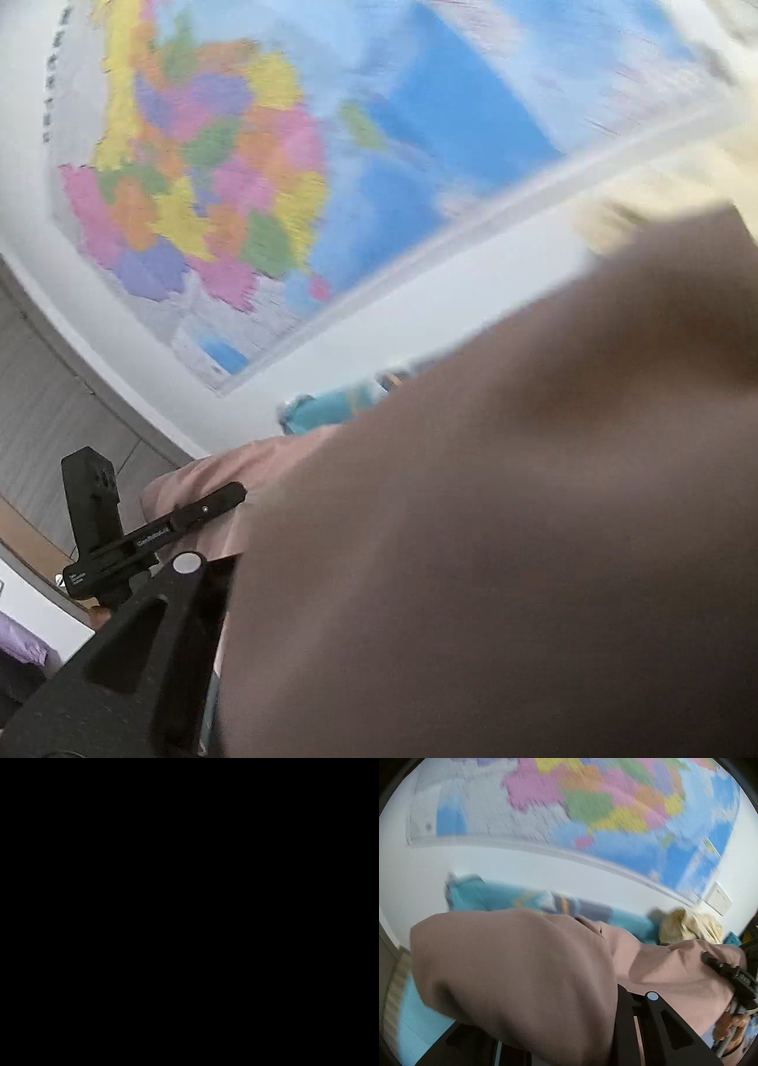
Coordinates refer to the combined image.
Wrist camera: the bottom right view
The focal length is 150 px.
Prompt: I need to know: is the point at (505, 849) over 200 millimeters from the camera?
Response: Yes

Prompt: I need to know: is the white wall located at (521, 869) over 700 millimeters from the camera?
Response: No

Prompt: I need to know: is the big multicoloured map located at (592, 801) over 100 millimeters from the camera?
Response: Yes

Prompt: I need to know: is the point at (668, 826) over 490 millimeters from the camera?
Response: No

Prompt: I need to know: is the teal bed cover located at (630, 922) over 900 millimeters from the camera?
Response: No

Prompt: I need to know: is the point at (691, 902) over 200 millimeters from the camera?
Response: Yes

